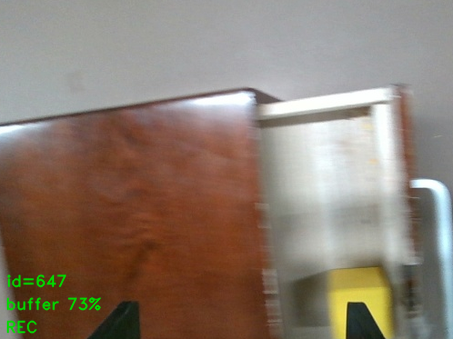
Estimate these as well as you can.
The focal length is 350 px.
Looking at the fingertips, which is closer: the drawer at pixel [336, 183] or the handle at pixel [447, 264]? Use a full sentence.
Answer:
Between the drawer at pixel [336, 183] and the handle at pixel [447, 264], my fingertips are closest to the drawer.
